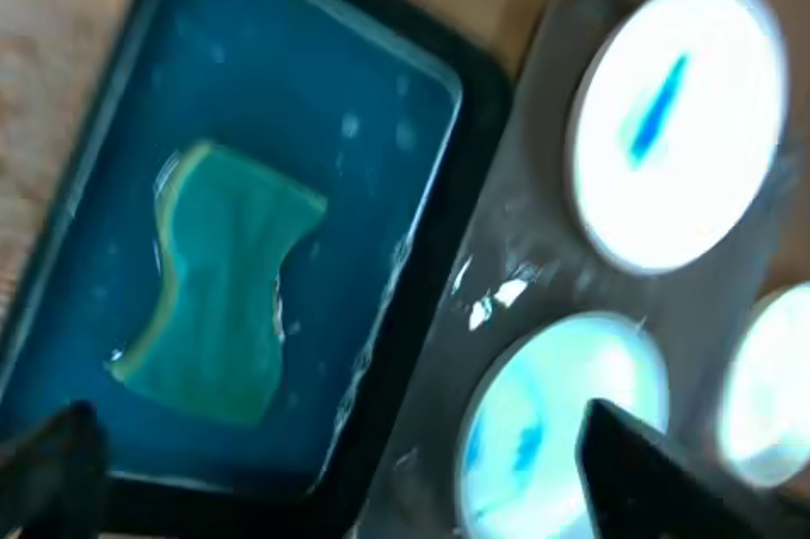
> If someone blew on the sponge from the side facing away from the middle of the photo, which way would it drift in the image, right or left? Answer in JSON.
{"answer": "right"}
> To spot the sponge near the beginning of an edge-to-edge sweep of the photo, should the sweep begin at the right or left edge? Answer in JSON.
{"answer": "left"}
